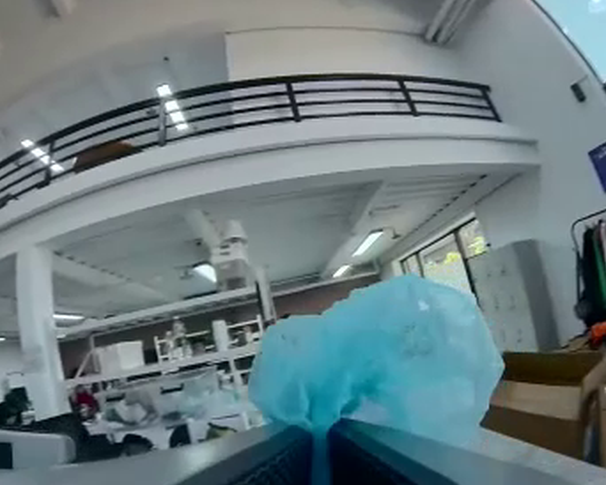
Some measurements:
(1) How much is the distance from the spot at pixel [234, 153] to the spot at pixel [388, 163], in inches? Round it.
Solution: 48 inches.
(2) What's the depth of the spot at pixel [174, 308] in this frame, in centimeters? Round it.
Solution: 179 centimeters.
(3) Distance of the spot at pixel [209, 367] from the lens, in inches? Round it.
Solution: 77 inches.
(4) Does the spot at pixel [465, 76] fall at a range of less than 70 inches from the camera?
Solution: No.
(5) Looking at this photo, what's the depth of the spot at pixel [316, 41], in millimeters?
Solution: 2991 millimeters.
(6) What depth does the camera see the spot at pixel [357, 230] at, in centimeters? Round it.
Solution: 382 centimeters.
